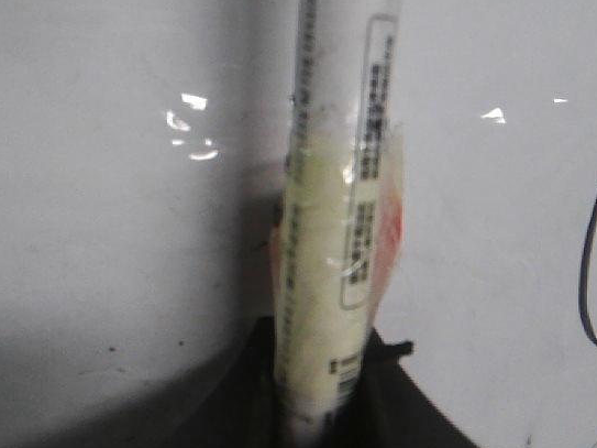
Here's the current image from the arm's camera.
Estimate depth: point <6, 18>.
around 8.3 centimetres

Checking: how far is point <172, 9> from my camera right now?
around 8.8 centimetres

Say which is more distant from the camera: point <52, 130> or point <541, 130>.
point <541, 130>

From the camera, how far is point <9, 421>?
around 10.8 centimetres

